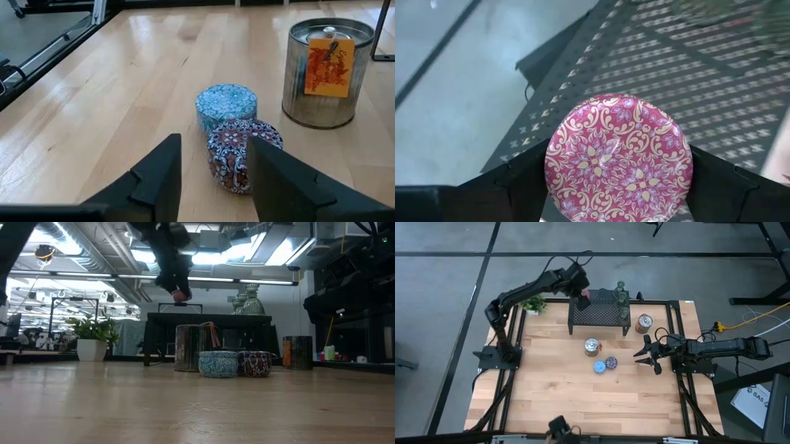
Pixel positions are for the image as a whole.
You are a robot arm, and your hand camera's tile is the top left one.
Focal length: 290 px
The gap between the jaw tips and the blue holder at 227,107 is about 169 millimetres.
